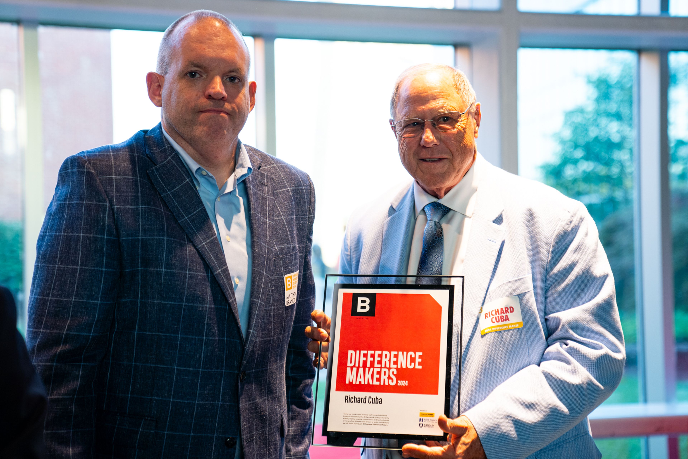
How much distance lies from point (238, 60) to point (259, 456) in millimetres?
1269

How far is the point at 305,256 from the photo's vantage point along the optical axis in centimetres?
192

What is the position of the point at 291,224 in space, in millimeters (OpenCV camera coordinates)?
(-190, -19, 1844)

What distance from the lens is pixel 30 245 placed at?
303 cm

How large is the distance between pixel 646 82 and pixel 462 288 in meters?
3.15

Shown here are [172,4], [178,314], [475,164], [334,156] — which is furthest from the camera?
[334,156]

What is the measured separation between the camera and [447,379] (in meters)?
1.51

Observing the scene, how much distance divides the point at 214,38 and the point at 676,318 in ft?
12.5

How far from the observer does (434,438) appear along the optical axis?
147cm

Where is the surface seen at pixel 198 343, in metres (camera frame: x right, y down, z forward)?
(-0.44, 0.34, 1.54)

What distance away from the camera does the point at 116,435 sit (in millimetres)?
1492

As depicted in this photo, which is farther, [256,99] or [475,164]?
[256,99]

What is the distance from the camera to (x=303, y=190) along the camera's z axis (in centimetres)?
196

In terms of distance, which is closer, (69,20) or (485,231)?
(485,231)

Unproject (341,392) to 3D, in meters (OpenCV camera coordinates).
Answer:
(-0.01, 0.50, 1.55)

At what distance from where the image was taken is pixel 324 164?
344 centimetres

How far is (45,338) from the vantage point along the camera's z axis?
1405mm

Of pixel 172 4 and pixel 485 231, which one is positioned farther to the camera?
pixel 172 4

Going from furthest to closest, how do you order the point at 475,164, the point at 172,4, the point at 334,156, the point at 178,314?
the point at 334,156 → the point at 172,4 → the point at 475,164 → the point at 178,314

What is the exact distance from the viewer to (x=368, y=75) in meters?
3.48

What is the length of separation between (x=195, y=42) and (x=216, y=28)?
0.28 feet

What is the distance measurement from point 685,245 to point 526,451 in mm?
3036

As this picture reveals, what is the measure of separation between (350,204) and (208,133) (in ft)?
6.30
